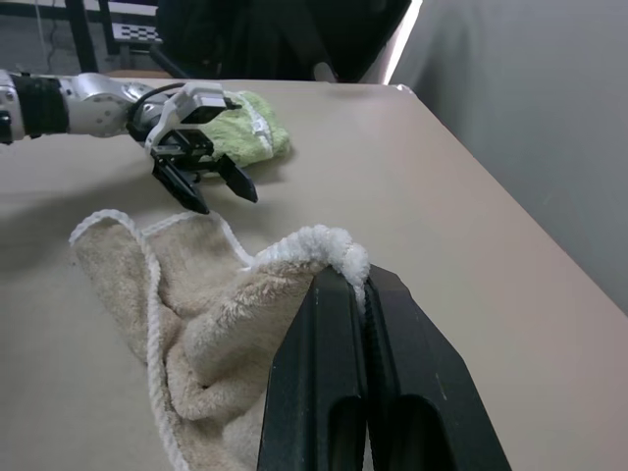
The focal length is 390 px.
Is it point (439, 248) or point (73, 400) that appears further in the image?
point (439, 248)

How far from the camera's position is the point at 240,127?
20.89 inches

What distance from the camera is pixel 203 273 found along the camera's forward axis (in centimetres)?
40.0

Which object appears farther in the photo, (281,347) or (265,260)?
(265,260)

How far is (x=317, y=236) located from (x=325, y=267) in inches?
0.42

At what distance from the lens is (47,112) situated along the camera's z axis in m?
0.366

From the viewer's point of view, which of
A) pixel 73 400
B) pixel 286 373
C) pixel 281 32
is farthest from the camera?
pixel 281 32

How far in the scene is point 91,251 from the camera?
14.71 inches

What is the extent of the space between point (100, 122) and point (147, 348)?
0.807ft

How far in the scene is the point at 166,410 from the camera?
295 millimetres

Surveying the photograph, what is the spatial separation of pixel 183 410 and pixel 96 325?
0.123 m

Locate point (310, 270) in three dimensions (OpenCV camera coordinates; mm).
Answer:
(0, 9, 100)

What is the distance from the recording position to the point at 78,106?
15.07 inches

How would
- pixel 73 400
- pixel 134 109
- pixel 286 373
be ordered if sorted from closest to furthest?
pixel 286 373 → pixel 73 400 → pixel 134 109

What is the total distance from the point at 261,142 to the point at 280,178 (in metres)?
0.056

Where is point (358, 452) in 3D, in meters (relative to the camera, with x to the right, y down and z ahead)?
(0.008, 0.035, 0.062)

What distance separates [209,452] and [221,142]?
0.355 m

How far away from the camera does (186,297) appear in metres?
0.364

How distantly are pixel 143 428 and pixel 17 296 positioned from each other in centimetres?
17.5

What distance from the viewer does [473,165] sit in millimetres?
699

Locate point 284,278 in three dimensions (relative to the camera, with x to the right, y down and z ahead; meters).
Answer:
(-0.007, 0.011, 0.106)

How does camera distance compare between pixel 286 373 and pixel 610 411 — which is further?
pixel 610 411

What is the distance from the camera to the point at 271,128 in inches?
22.43
